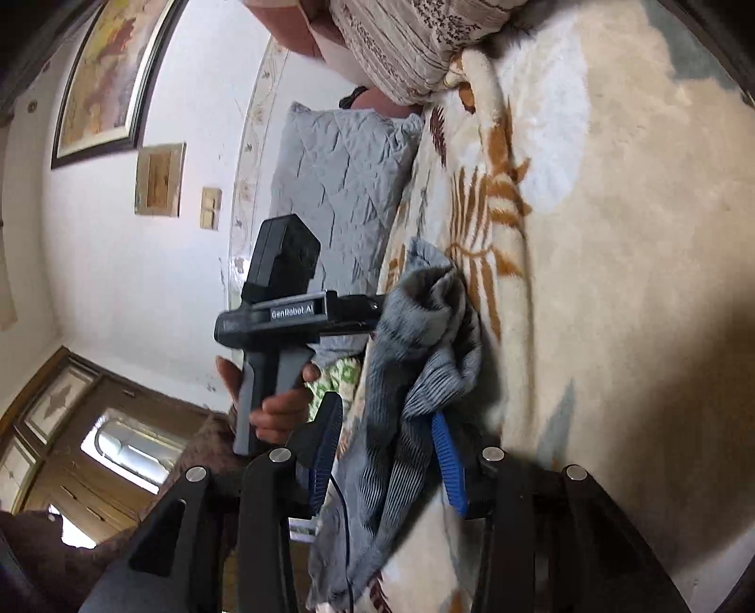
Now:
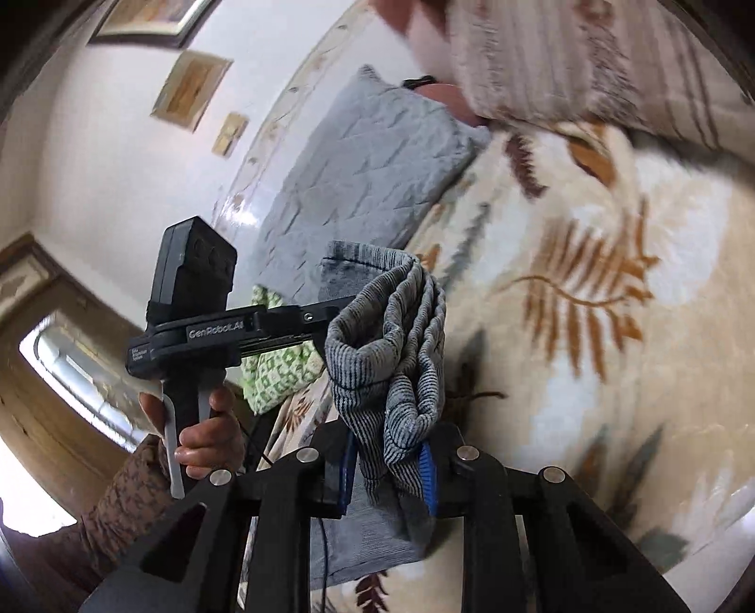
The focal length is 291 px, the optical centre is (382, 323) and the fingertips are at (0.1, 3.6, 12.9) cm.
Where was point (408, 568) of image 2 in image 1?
[390, 570]
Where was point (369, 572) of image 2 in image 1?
[366, 576]
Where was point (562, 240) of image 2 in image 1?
[458, 195]
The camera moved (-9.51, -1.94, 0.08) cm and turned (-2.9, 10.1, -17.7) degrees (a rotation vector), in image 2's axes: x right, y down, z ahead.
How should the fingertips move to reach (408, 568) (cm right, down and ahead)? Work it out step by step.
Match in image 1: (390, 570)
Lens distortion: too large to triangulate
Depth by eye ≈ 15.9 cm
Right of the camera ≈ 1.9 cm
Down from the camera ≈ 18.4 cm
Offset = (right, down, depth) - fingertips = (1.9, 18.4, 15.9) - (0.1, 3.6, 12.9) = (1.8, 14.8, 3.0) cm
Between the fingers? no
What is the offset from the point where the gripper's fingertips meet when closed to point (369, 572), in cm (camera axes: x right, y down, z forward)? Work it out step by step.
Match in image 1: (366, 576)
Lens distortion: too large to triangulate
Depth by eye ≈ 17.2 cm
Right of the camera ≈ -1.1 cm
Down from the camera ≈ 20.4 cm
Offset = (right, down, depth) - fingertips = (-1.1, 20.4, 17.2) - (0.1, 3.6, 12.9) = (-1.2, 16.8, 4.3) cm
Between the fingers? no
